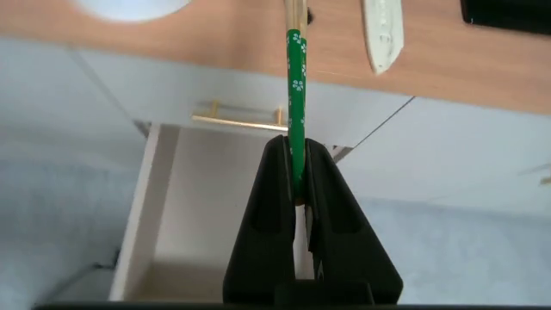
Input: Which has the lower depth value, point (518, 265) or the gold handle located at (245, 123)?
Output: the gold handle located at (245, 123)
Input: depth check: the open drawer located at (207, 225) vs the white knife located at (384, 31), which is farther
Output: the open drawer
Input: Which sits further from the lens, point (363, 28) or point (96, 28)?
Output: point (363, 28)
